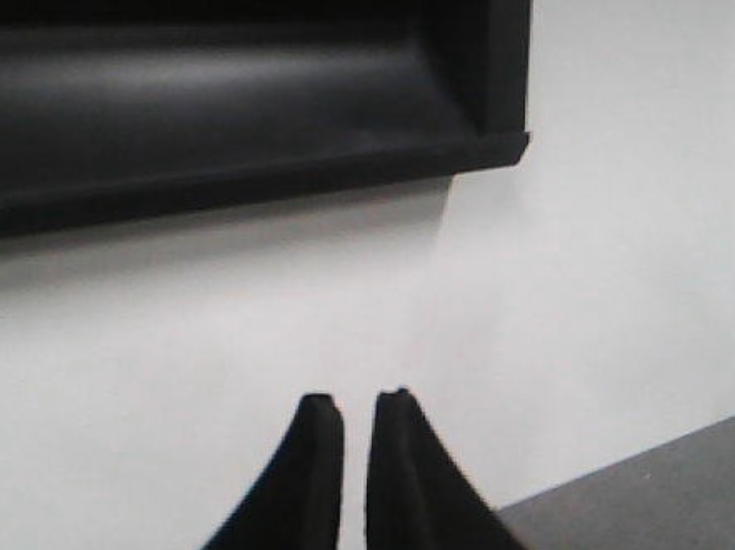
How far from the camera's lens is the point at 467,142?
1.651 feet

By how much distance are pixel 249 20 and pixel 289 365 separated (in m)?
0.23

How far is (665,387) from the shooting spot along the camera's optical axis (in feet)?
2.54

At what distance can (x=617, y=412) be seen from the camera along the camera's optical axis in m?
0.75

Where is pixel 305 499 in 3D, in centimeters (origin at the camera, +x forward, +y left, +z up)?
(8.1, 0.6, -2.1)

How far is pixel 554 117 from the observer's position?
62.3 cm

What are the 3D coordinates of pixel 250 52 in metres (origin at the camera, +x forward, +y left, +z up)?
(0.452, 0.065, 0.124)

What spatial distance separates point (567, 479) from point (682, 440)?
14.3 centimetres

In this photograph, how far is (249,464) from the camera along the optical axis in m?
0.56

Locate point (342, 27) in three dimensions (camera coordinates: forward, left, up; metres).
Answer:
(0.487, 0.015, 0.149)

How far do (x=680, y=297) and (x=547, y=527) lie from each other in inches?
9.46

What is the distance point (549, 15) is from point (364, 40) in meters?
0.18

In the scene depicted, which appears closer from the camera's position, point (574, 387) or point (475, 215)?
point (475, 215)

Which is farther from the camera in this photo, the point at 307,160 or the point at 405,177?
the point at 405,177

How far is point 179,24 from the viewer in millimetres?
433

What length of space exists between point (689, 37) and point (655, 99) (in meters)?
0.06

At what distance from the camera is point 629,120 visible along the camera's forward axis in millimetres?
665

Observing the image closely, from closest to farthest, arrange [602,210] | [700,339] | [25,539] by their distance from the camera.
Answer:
[25,539] → [602,210] → [700,339]

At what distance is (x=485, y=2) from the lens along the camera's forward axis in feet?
1.60

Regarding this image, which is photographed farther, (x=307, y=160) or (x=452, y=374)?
(x=452, y=374)

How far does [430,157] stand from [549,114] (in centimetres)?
16.9

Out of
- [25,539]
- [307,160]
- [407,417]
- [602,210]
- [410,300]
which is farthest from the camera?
[602,210]

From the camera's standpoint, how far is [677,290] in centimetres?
74.8
